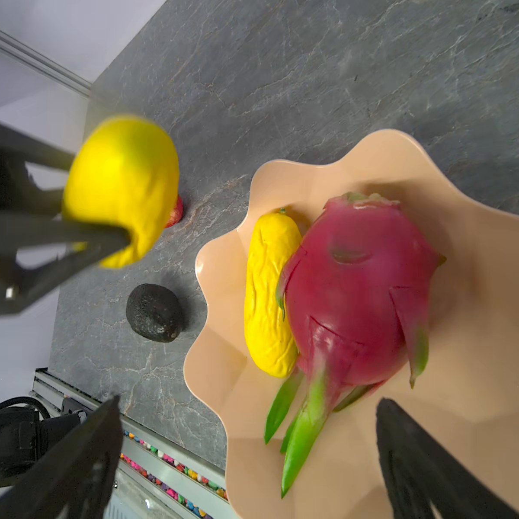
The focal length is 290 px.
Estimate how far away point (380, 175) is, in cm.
19.0
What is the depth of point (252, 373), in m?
0.259
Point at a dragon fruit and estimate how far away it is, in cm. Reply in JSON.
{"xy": [354, 282], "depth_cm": 14.6}
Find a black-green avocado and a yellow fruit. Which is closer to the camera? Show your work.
Black-green avocado: pixel (152, 307), depth: about 34.7 cm
Yellow fruit: pixel (120, 190), depth: about 13.5 cm
Depths: 13.5 < 34.7
Closer: yellow fruit
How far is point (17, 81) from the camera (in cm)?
73.4
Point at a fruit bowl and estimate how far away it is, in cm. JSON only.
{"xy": [487, 398], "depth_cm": 15.5}
